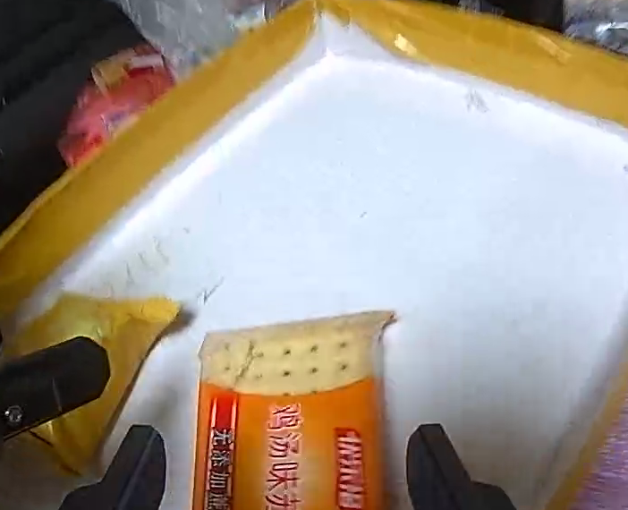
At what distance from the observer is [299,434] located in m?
0.156

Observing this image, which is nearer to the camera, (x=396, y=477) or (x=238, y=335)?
(x=396, y=477)

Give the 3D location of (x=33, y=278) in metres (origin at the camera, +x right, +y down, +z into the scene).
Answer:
(-0.131, 0.010, 0.235)

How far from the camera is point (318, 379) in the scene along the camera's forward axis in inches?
6.64

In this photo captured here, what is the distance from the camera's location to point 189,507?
16.5cm

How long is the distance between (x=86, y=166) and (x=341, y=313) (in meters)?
0.136

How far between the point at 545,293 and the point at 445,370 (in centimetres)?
5.0

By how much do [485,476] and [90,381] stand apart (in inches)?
4.79

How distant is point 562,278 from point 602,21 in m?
0.186

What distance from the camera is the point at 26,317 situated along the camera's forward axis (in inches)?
9.22

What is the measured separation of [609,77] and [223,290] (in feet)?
0.658

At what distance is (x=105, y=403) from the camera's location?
188mm

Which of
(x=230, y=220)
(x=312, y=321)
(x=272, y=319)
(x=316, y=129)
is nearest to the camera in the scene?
(x=312, y=321)

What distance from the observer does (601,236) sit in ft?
0.666

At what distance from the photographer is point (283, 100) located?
0.999ft

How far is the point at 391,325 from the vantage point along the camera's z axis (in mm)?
198

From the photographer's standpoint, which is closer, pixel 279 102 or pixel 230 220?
pixel 230 220

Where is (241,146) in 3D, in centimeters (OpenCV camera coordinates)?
(-3.8, -5.8, 28.6)

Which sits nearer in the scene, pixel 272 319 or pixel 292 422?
pixel 292 422

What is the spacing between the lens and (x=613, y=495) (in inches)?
5.63

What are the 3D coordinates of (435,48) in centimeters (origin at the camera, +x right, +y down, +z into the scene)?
(6.6, -11.2, 27.8)

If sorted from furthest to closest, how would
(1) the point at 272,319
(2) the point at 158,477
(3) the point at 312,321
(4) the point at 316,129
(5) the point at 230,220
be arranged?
(4) the point at 316,129 > (5) the point at 230,220 > (1) the point at 272,319 > (3) the point at 312,321 > (2) the point at 158,477

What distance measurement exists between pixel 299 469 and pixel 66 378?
0.231ft
